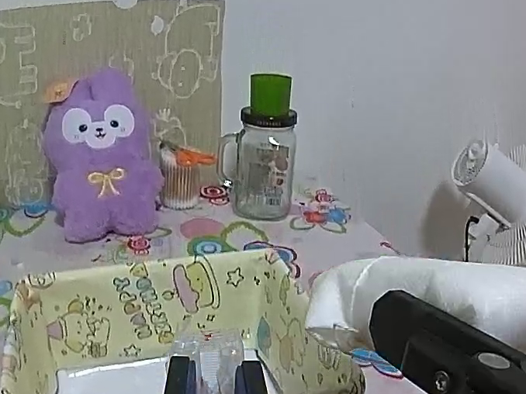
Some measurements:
[request] In this wrist-camera image, is the purple plush at x=108, y=184 closer to the camera than the pale yellow cartoon-print storage box at x=77, y=320 or farther from it?
[reply] farther
[request] which way does the purple plush at x=108, y=184 move in the image to get to the pale yellow cartoon-print storage box at x=77, y=320, up or down?
[reply] down
[request] Based on the photo, is the purple plush at x=108, y=184 narrow enough to grip with fingers that open to 20 centimeters? (yes/no)
[reply] Yes.
[request] Horizontal centring check: should the purple plush at x=108, y=184 move left or right, with the camera held still?
[reply] right
[request] Which way sideways should the pale yellow cartoon-print storage box at x=77, y=320 move so that it sits halfway across the photo horizontally?
[reply] right
